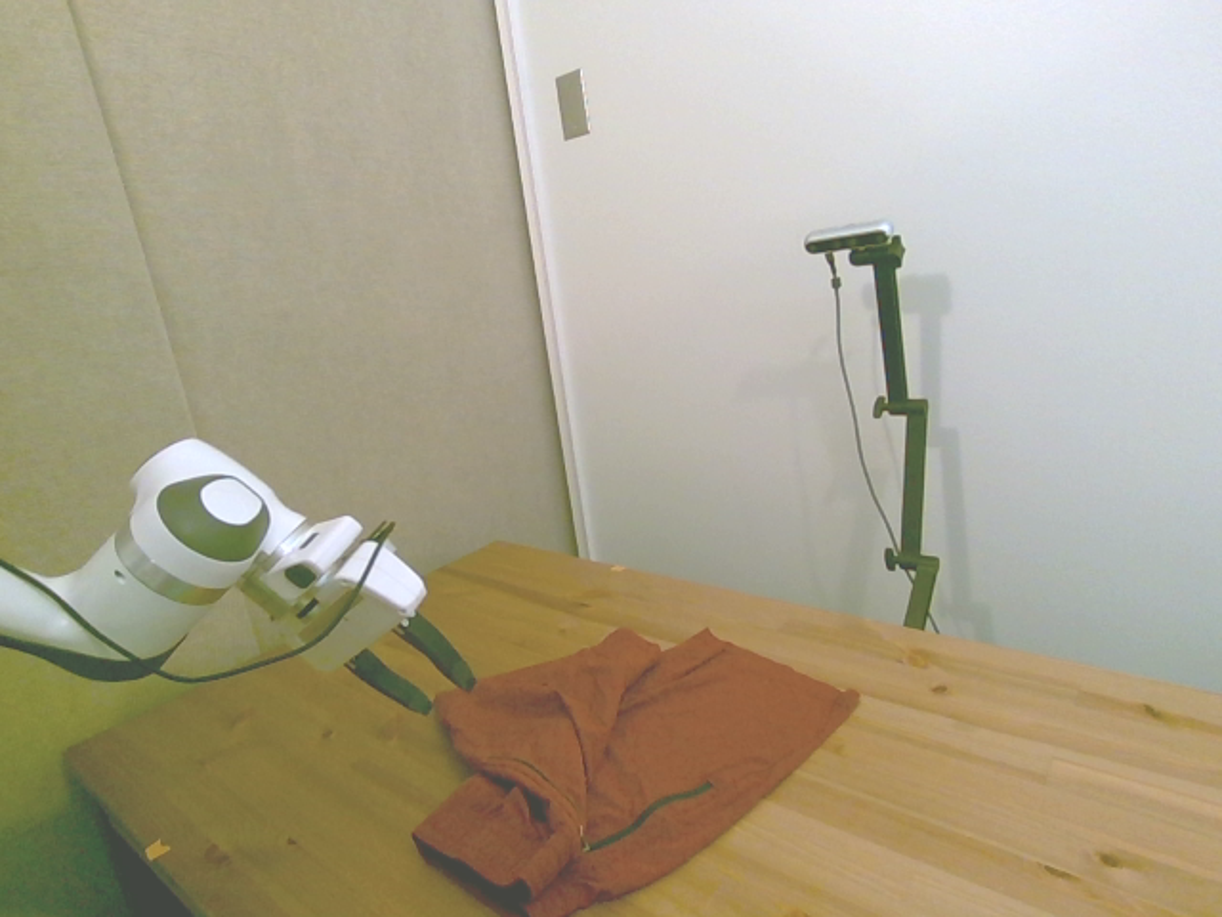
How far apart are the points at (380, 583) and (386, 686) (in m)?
0.167
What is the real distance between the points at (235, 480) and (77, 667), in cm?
17.8
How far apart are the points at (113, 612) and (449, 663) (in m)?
0.281
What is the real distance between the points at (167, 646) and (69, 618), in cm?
7.2
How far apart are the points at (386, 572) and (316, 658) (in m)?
0.174
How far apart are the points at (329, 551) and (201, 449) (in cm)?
15.3
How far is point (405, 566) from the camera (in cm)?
68.8
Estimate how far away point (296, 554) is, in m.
0.676
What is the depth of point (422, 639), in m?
0.709
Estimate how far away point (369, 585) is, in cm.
65.9
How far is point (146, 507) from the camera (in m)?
0.586
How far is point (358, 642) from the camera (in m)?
0.727
